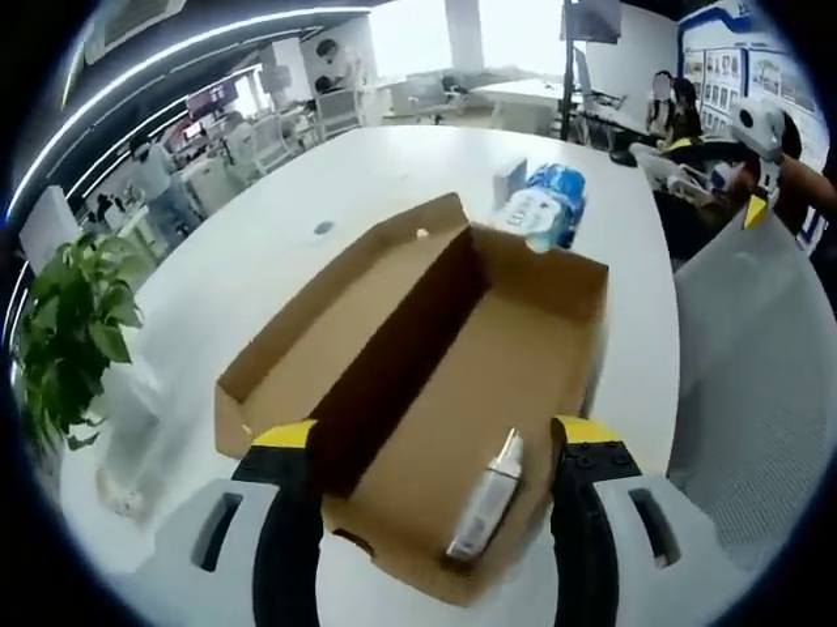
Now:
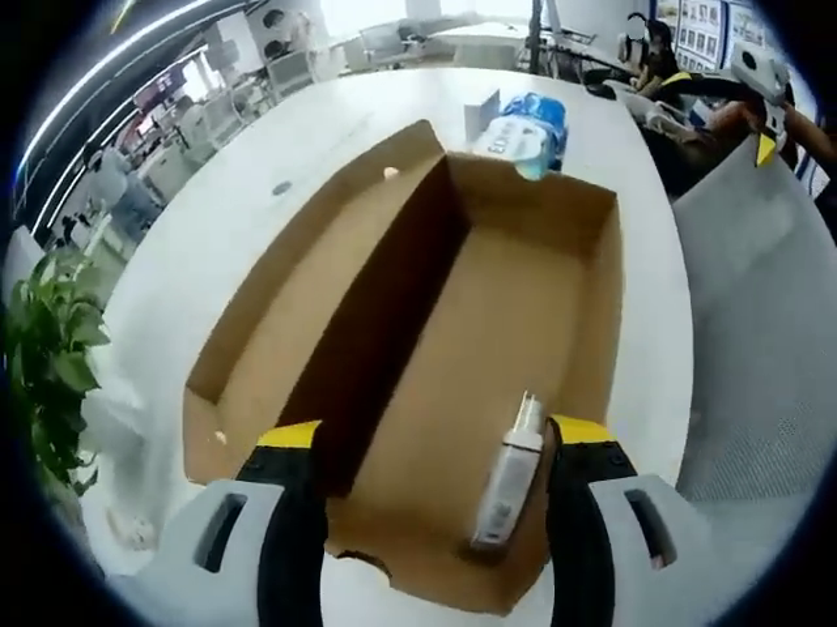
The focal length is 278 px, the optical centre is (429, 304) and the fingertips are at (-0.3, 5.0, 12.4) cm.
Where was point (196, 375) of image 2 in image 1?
[230, 372]
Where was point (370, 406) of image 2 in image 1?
[382, 426]
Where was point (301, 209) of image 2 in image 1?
[342, 252]
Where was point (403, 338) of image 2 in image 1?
[417, 375]
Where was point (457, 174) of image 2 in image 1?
[477, 242]
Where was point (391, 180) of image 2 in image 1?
[422, 241]
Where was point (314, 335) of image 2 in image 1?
[347, 360]
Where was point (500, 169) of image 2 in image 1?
[513, 241]
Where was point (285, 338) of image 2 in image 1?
[319, 360]
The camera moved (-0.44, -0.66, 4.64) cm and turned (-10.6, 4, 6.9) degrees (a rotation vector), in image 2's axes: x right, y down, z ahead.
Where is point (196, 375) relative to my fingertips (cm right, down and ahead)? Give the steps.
Match in image 1: (230, 372)
Lens distortion: too large to triangulate
Depth by eye ≈ 19.0 cm
Right of the camera ≈ -22.5 cm
Down from the camera ≈ 6.9 cm
From the fingertips = (right, down, depth) - fingertips = (-22.5, 6.9, 19.0) - (-0.3, 5.0, 12.4) = (-22.2, 1.9, 6.6) cm
Between the fingers? no
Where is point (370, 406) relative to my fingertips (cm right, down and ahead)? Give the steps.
Match in image 1: (382, 426)
Lens distortion: too large to triangulate
Depth by eye ≈ 20.1 cm
Right of the camera ≈ -4.6 cm
Down from the camera ≈ 8.0 cm
From the fingertips = (right, down, depth) - fingertips = (-4.6, 8.0, 20.1) - (-0.3, 5.0, 12.4) = (-4.3, 3.0, 7.7) cm
Between the fingers? no
